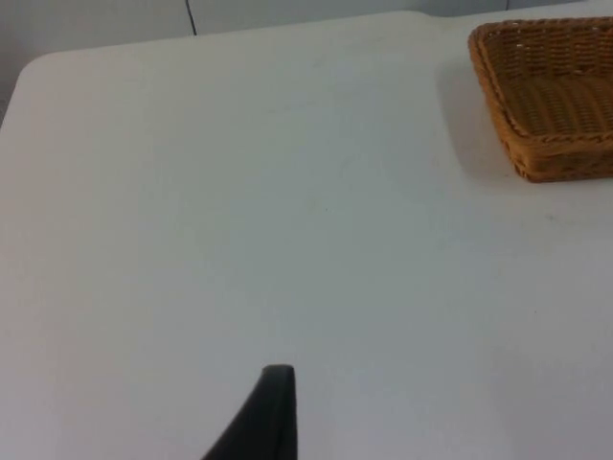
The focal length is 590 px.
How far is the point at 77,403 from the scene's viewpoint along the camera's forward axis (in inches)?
16.97

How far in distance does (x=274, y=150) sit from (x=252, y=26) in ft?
0.835

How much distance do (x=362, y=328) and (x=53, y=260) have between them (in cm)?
28.1

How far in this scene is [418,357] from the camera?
440 mm

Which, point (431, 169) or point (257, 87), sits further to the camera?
point (257, 87)

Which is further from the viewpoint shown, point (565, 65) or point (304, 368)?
point (565, 65)

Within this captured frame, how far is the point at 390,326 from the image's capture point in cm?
45.9

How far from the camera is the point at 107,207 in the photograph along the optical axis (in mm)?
564

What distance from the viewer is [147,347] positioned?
18.06 inches

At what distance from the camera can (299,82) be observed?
0.677 m

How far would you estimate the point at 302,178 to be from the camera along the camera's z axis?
1.880 ft

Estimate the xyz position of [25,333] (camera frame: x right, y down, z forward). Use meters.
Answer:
(-0.228, 0.075, 0.474)

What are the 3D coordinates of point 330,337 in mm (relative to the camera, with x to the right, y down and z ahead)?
(16, 75, 456)

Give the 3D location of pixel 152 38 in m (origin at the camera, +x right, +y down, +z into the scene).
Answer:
(-0.205, -0.263, 0.773)

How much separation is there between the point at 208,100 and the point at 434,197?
286 millimetres

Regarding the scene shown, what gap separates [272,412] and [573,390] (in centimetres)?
35.3

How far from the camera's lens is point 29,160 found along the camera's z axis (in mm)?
616

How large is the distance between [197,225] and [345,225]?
136mm

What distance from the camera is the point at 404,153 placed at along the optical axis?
58.7cm

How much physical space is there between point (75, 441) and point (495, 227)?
1.228ft

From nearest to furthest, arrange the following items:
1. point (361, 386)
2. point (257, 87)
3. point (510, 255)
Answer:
1. point (361, 386)
2. point (510, 255)
3. point (257, 87)

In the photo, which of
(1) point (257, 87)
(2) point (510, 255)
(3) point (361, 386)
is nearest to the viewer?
(3) point (361, 386)

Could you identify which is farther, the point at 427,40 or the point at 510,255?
the point at 427,40
